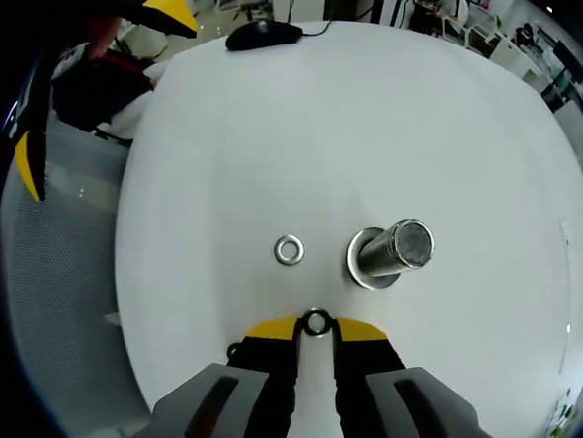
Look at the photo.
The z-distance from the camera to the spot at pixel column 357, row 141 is 15.7 cm.
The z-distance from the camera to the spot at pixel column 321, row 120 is 16.6 cm.
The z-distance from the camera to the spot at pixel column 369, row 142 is 15.5 cm.
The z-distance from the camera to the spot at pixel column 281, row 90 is 18.4 cm.
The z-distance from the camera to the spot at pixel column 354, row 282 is 12.4 cm.
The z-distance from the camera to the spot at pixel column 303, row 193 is 14.6 cm.
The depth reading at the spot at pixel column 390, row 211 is 13.6 cm.
